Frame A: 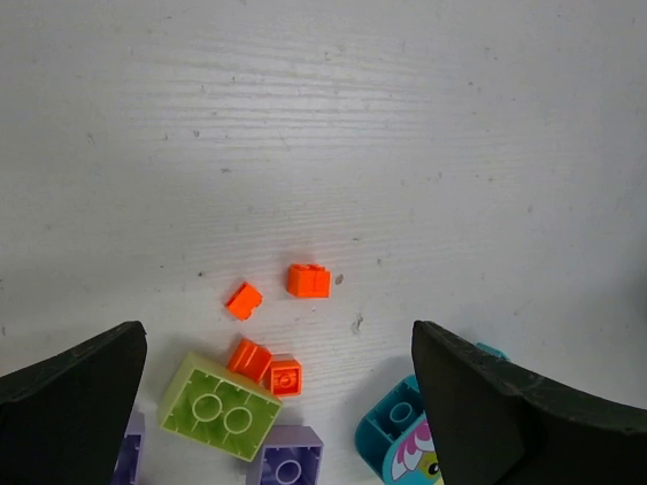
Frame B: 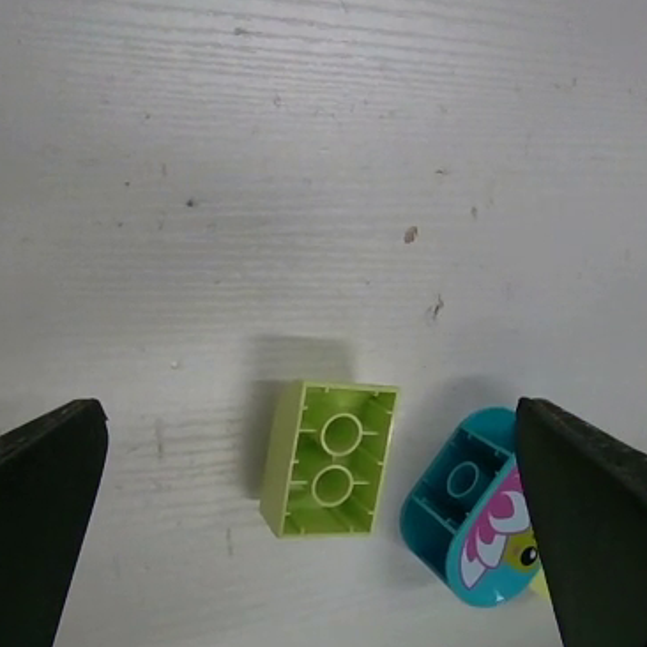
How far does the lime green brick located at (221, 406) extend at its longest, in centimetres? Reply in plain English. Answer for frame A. I'd guess 5.1 centimetres.
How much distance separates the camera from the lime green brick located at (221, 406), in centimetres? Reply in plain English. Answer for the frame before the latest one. The lime green brick located at (221, 406) sits about 20.1 centimetres away.
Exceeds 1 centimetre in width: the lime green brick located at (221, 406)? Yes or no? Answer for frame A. yes
